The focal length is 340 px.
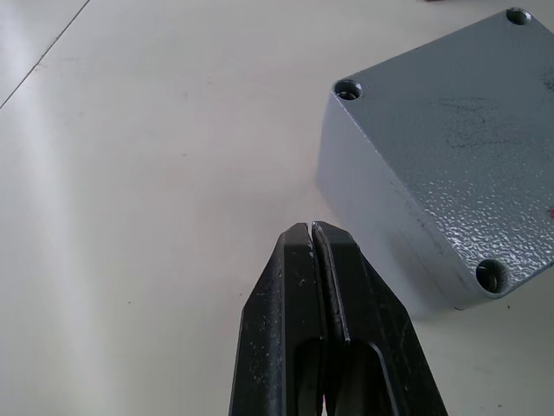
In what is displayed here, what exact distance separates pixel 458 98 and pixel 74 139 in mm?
166

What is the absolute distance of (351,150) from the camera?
0.108 meters

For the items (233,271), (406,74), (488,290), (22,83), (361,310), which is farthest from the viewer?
(22,83)

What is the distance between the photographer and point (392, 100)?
0.336 ft

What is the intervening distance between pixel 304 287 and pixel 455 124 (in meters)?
0.071

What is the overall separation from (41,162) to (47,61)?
0.221ft

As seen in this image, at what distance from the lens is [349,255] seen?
7.6 cm

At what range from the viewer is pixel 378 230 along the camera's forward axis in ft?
0.370

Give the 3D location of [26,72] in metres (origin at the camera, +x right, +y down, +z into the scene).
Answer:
(-0.138, -0.074, 0.184)

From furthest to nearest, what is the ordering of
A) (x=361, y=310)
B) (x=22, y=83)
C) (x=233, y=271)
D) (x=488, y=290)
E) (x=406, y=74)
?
(x=22, y=83), (x=233, y=271), (x=406, y=74), (x=488, y=290), (x=361, y=310)

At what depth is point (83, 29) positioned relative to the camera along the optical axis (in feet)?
0.639

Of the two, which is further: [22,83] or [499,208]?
[22,83]

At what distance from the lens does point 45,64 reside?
0.609ft

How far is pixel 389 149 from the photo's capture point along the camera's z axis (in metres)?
0.095

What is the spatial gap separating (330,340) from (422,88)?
8.3 cm

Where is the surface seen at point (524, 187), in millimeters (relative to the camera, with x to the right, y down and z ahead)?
(66, -5, 90)

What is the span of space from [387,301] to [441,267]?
35mm

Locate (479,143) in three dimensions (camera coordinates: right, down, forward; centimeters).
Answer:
(5.8, -1.8, 9.6)

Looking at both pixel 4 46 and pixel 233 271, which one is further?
pixel 4 46

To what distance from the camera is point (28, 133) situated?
168mm

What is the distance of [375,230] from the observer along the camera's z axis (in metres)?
0.115

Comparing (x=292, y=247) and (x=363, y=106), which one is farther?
(x=363, y=106)

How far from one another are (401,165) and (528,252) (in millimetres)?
38
